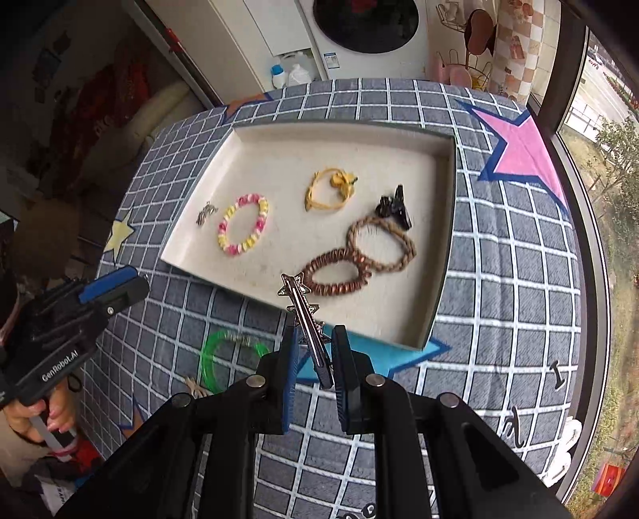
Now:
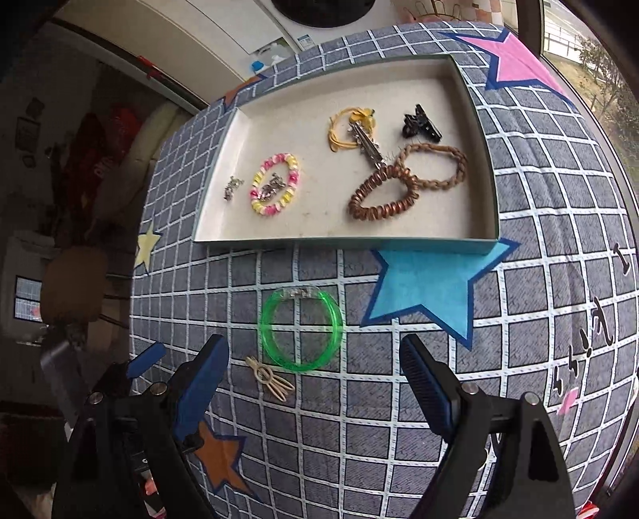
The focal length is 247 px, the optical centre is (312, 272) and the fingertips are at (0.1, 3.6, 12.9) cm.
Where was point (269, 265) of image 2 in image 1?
[221, 303]
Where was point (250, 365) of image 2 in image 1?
[188, 384]
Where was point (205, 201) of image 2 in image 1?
[180, 216]
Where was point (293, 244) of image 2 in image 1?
[242, 294]
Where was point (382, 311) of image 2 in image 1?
[307, 375]
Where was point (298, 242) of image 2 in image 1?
[246, 295]
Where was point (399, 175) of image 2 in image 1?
[355, 260]
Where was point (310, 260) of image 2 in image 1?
[257, 310]
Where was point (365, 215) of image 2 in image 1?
[313, 288]
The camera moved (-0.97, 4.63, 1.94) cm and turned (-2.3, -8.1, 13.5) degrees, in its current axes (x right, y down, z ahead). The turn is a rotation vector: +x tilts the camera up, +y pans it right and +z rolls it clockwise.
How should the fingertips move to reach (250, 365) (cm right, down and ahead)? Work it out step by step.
Same point in image 1: (188, 384)
Lens distortion: too large to triangulate
Depth ≈ 22.1 cm
Right of the camera ≈ -6.1 cm
Down from the camera ≈ 9.0 cm
From the fingertips = (right, down, depth) - fingertips = (-6.1, 9.0, 22.1) - (0.1, 3.6, 12.9) = (-6.2, 5.4, 9.2) cm
Is that point where the fingertips would close? no
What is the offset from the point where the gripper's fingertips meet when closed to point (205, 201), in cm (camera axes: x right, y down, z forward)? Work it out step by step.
Same point in image 1: (180, 216)
Lens distortion: too large to triangulate
Depth ≈ 26.7 cm
Right of the camera ≈ -12.8 cm
Down from the camera ≈ -8.5 cm
From the fingertips = (right, down, depth) - fingertips = (-12.8, -8.5, 26.7) - (0.1, 3.6, 12.9) = (-12.9, -12.1, 13.8) cm
Is that point where the fingertips would close? no
